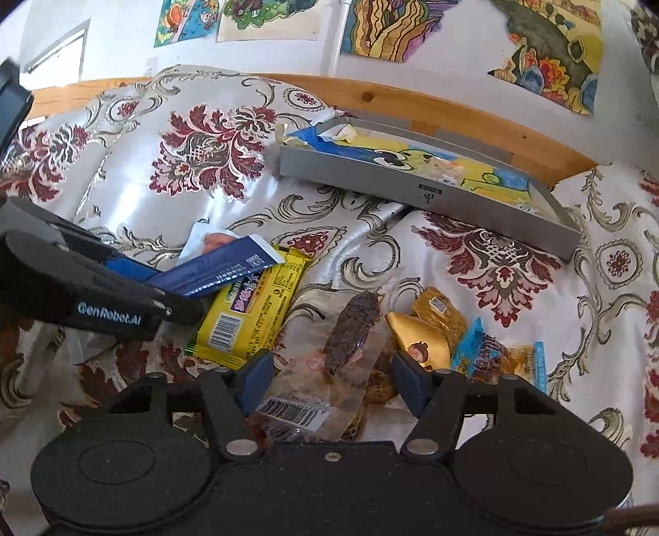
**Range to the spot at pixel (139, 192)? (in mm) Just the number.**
257

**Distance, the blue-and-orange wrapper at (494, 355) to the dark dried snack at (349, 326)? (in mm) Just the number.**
119

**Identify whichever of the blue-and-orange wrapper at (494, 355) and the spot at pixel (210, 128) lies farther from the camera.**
spot at pixel (210, 128)

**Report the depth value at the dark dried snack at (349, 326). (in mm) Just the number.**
154

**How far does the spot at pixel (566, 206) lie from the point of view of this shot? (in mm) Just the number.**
327

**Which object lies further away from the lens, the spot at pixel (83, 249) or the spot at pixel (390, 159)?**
spot at pixel (390, 159)

